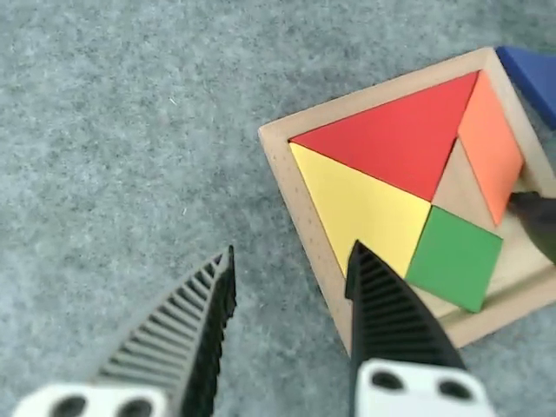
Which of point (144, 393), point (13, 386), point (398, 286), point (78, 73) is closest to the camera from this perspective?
point (144, 393)

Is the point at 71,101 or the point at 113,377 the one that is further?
the point at 71,101

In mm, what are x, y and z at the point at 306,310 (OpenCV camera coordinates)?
(15, 44, 162)

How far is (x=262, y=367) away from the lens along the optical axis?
158 millimetres

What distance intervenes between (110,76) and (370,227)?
4.97 inches

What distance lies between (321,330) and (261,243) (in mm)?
43

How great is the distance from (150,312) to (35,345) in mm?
86

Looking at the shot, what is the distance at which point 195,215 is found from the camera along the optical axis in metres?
0.162

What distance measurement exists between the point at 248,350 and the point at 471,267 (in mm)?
96

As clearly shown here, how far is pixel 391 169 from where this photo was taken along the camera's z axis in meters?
0.165

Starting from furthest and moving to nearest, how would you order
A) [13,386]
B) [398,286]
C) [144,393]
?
1. [13,386]
2. [398,286]
3. [144,393]

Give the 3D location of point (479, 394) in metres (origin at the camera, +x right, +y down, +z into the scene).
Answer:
(0.037, 0.034, 0.070)

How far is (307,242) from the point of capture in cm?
16.0

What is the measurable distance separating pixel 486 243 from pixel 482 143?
0.042 metres

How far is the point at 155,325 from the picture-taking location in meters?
0.091

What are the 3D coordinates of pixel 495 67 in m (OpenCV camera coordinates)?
(0.099, -0.060, 0.173)

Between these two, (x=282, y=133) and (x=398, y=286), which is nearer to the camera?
(x=398, y=286)

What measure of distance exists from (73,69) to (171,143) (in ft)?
0.173

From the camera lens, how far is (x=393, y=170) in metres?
0.165

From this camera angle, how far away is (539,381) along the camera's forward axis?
0.165m

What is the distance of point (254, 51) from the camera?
0.176m

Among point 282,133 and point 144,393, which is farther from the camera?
point 282,133

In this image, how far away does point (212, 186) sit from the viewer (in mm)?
165
